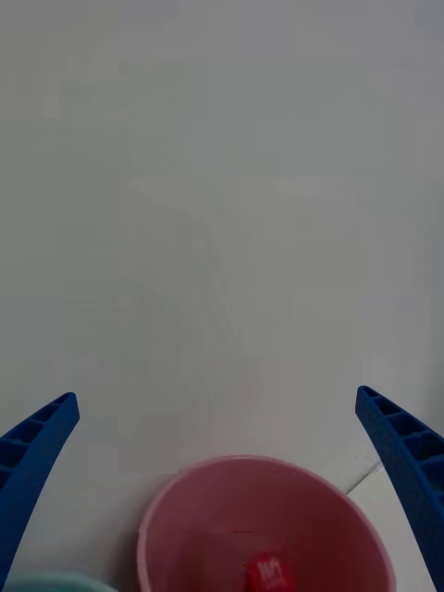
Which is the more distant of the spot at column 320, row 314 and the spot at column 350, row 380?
spot at column 350, row 380
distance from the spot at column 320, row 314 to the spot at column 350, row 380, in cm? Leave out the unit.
13.7
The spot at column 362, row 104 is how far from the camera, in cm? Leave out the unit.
33.5
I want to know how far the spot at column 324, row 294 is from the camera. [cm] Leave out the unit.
37.0
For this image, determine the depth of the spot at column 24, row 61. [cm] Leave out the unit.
16.3
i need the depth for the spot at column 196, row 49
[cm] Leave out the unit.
21.5
